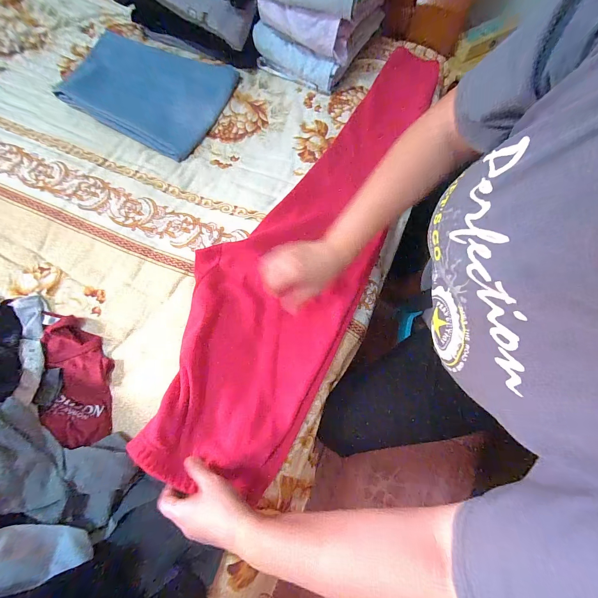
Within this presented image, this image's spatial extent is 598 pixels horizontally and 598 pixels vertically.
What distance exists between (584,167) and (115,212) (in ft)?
2.142

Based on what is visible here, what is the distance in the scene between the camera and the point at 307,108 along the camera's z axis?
0.645 meters

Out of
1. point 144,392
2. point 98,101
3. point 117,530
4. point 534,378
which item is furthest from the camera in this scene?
point 98,101

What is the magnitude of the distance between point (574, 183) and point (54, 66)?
0.999 metres

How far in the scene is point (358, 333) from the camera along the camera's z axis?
518 mm

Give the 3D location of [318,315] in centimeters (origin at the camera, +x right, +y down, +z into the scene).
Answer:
(3.2, 2.8, 48.2)

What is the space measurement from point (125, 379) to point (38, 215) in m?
0.370

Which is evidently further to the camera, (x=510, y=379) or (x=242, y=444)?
(x=242, y=444)

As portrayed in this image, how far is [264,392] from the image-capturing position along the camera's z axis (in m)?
0.429

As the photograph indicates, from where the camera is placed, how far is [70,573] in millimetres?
304

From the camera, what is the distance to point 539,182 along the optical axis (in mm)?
209

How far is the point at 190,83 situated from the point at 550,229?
762 millimetres

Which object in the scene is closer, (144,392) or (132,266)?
(144,392)

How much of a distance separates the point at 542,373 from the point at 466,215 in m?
0.146

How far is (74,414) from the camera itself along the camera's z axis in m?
0.418

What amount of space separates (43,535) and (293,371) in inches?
13.49

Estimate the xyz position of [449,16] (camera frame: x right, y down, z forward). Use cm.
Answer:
(38.9, -73.1, 73.3)

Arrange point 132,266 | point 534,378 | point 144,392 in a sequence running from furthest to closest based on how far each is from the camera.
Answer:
point 132,266 → point 144,392 → point 534,378

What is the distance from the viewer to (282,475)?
418 mm

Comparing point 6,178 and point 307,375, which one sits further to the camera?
point 6,178

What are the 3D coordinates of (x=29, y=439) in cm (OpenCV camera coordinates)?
(-34.3, 17.9, 36.1)

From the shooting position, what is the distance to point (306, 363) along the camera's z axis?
0.461 m

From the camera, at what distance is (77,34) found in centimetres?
67.8
